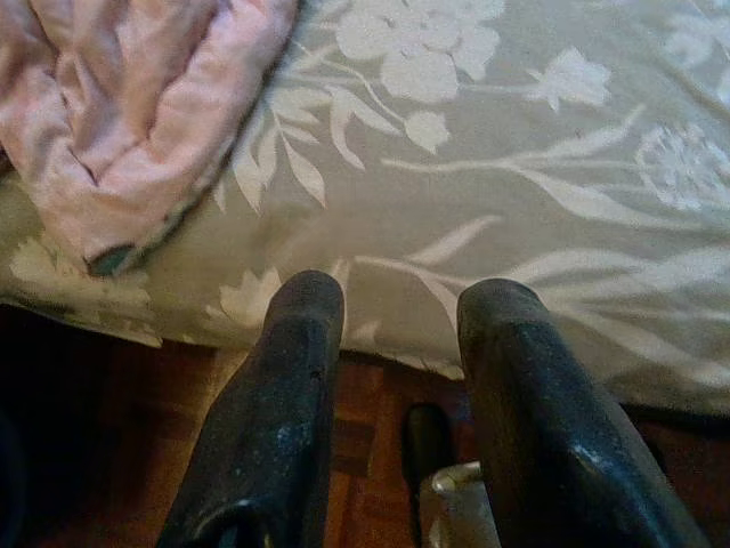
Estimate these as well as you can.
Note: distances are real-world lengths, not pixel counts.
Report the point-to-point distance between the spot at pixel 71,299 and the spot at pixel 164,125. Estimated: 0.130 metres.
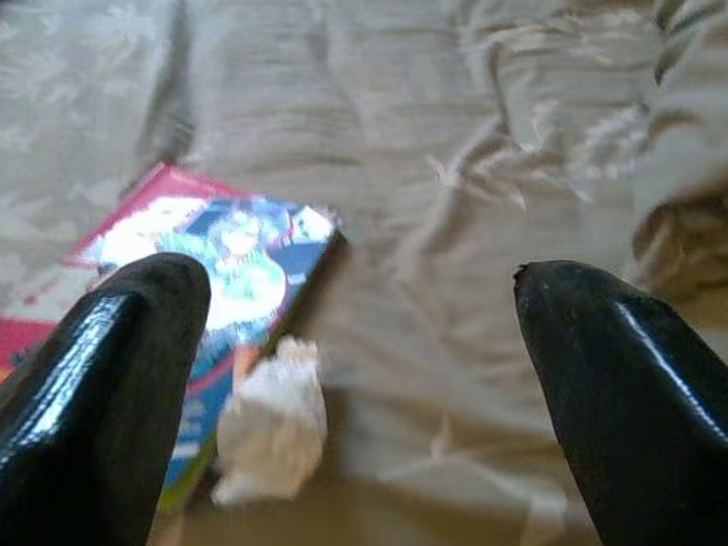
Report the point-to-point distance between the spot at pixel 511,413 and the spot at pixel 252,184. Estimated: 0.217 metres.
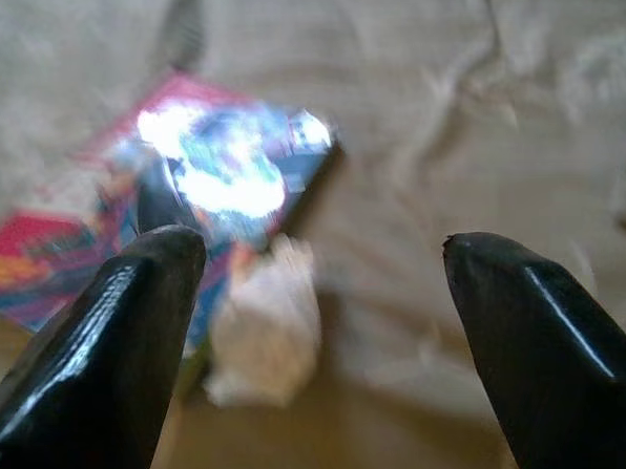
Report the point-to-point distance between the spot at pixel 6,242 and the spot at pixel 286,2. Estimated: 0.291 metres.
